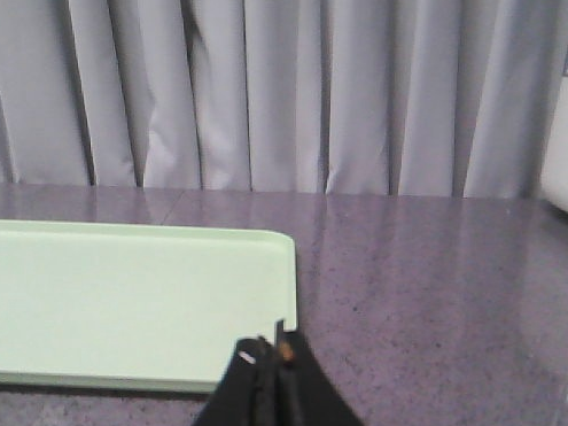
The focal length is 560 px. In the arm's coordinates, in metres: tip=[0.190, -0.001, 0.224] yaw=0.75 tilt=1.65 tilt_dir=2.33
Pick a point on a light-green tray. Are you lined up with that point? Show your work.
Light-green tray: pixel (83, 300)
Where the gripper would land if lowered straight down: below the image
Offset right in the image ≈ -0.139 m
Offset up in the image ≈ 0.282 m
Image right, in the arm's axes = (cos(yaw), sin(yaw)) = (cos(0.75), sin(0.75)) = (0.732, 0.682)
Image up, in the arm's axes = (-sin(yaw), cos(yaw)) = (-0.682, 0.732)
Move = offset right · image right + offset up · image up = -0.139 · (0.732, 0.682) + 0.282 · (-0.682, 0.732) = (-0.294, 0.112) m
Goal = tip + move = (0.190, -0.001) + (-0.294, 0.112) = (-0.104, 0.111) m
Length of the move = √((-0.294)² + 0.112²) = 0.315 m
Lined up (within 0.02 m)? 0.315 ≥ 0.02, so no
